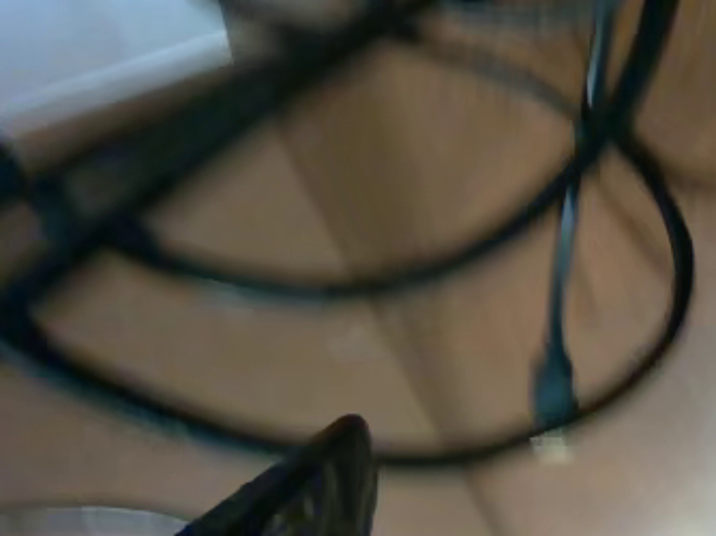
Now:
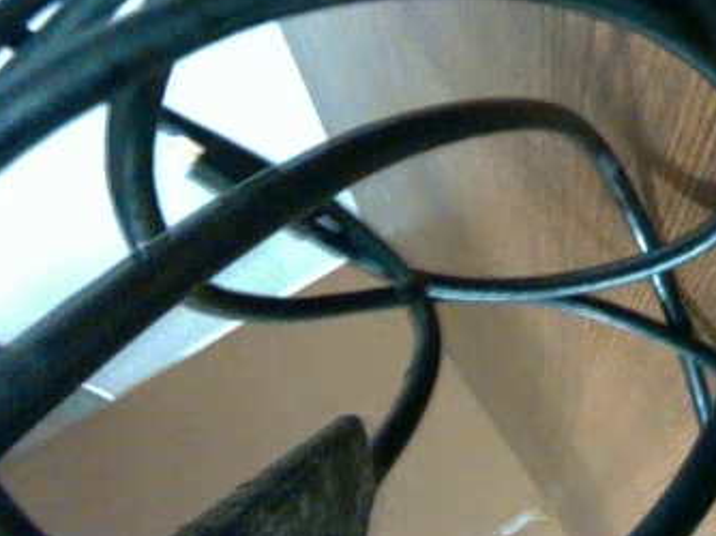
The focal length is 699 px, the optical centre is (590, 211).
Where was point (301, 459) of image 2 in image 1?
on the gripper
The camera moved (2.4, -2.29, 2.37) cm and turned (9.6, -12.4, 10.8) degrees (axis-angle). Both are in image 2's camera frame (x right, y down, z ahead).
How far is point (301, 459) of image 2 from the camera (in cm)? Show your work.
In image 1: it moves with the camera, so can't triangulate
Estimated depth ≈ 7.7 cm
